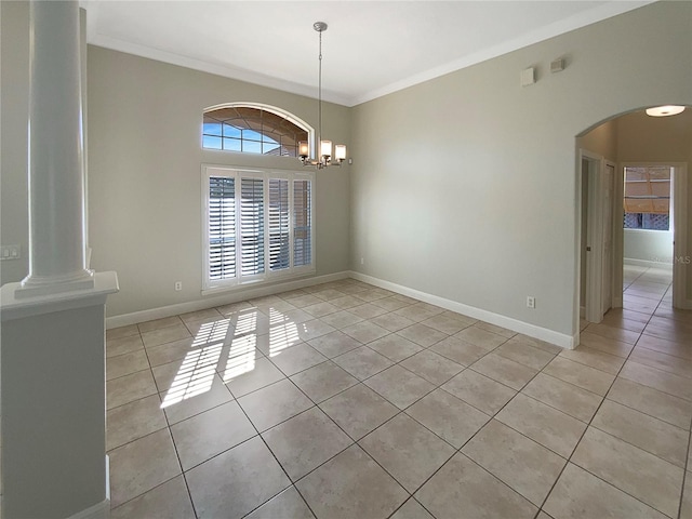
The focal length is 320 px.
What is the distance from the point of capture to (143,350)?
3.40 m

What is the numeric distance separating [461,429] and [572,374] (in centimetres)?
148

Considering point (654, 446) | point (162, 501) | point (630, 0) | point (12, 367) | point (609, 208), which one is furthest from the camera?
point (609, 208)

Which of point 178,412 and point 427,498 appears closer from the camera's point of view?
point 427,498

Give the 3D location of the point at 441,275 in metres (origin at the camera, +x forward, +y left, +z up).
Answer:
(4.78, -1.44, -0.24)

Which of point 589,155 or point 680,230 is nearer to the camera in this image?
point 589,155

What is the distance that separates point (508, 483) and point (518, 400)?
0.91 m

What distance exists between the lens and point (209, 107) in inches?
177

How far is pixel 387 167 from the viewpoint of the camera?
5.48 m

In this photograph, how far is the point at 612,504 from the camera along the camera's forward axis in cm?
167

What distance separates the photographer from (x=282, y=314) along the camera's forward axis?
454 cm

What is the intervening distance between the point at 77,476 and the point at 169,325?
275 cm

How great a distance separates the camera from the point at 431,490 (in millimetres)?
1757

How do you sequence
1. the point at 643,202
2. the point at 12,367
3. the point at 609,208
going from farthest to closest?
the point at 643,202 > the point at 609,208 > the point at 12,367

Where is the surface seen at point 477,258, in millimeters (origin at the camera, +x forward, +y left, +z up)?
(4289, -1772, 7)

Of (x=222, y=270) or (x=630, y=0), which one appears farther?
(x=222, y=270)

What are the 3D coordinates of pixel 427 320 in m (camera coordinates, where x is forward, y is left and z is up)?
(4.28, -1.10, -0.82)

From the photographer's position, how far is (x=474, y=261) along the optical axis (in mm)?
4332

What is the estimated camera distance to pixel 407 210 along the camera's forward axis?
5211mm

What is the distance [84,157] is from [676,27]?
561cm

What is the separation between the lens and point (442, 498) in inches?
67.1

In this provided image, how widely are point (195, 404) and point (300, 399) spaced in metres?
0.82

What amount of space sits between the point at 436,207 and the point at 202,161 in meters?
3.44
